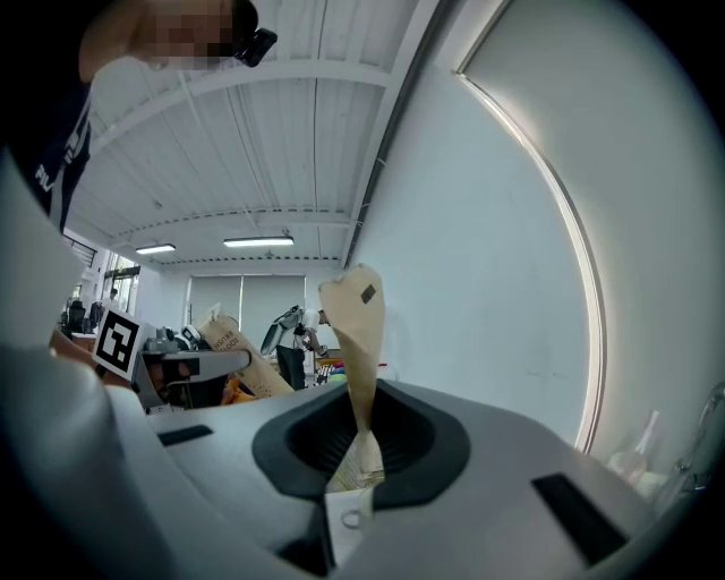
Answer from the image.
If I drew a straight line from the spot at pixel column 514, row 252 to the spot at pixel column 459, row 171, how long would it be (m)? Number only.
0.45
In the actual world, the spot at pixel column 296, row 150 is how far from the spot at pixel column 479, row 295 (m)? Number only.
2.14
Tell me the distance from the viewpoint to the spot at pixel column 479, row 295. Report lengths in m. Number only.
0.53
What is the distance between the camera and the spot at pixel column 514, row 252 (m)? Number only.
0.39
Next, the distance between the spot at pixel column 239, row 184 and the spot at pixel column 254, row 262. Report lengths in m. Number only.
2.68
